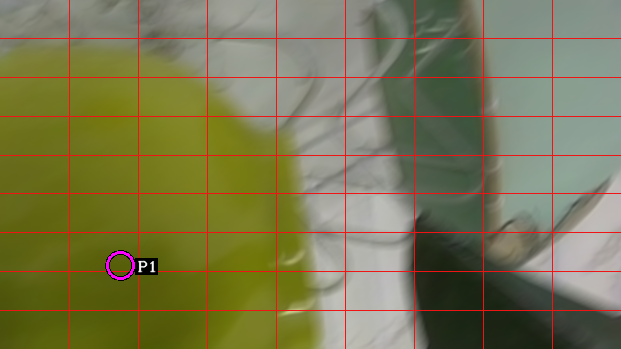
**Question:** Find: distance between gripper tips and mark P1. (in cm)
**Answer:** 2.9 cm

